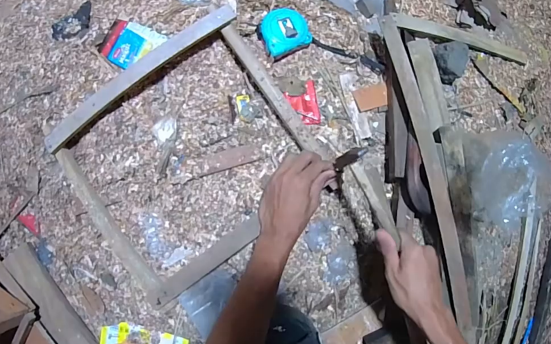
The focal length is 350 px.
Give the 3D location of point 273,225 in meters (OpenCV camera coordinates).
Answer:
(-0.002, 0.070, 0.455)

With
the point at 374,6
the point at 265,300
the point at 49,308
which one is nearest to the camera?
the point at 265,300

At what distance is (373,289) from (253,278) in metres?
0.251

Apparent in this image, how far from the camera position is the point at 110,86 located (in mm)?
473

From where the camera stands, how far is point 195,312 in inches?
19.75

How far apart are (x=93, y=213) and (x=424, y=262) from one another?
0.463 metres

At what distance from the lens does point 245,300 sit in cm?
36.2

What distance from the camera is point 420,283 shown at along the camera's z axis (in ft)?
1.244

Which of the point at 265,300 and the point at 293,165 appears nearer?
the point at 265,300

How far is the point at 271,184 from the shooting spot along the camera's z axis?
0.465 m

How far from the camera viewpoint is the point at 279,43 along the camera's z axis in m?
0.524

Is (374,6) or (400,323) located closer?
(400,323)

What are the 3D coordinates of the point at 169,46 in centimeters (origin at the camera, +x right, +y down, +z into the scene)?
(-15.8, -18.5, 47.8)

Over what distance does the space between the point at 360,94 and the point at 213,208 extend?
0.984 ft

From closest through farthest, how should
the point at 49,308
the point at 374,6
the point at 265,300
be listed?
the point at 265,300 → the point at 49,308 → the point at 374,6

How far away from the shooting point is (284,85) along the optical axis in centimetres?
54.5

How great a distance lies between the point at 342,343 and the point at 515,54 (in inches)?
26.95

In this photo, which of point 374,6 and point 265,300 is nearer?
point 265,300

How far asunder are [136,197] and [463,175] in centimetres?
50.4

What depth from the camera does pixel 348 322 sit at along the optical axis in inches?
21.17

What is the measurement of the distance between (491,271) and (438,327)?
31.7 centimetres

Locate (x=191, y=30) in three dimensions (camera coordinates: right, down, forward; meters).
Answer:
(-0.127, -0.209, 0.482)

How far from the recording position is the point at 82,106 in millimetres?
467
